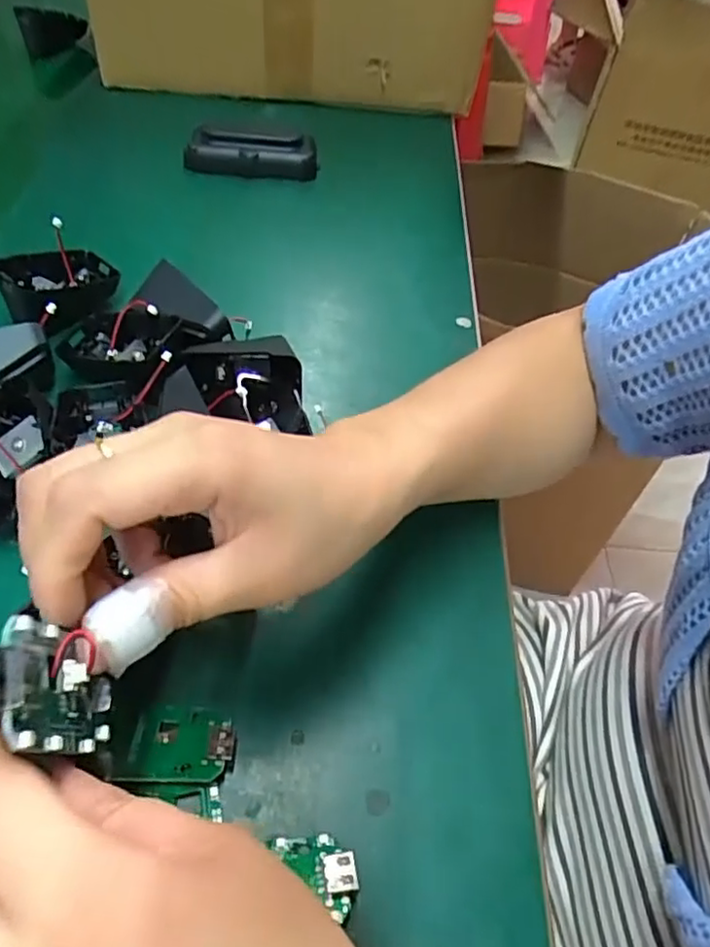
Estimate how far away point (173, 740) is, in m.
0.246
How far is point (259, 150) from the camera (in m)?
0.511
